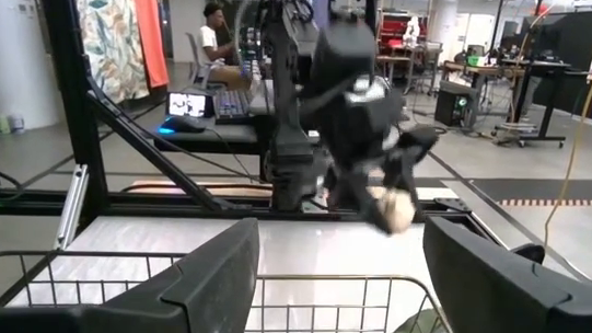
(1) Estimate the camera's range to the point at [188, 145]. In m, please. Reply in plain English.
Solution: It's about 1.0 m away.
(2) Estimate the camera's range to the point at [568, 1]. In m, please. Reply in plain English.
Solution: It's about 4.3 m away.
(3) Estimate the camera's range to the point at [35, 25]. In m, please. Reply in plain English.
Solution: It's about 3.8 m away.
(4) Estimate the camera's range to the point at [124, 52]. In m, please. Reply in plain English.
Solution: It's about 4.2 m away.
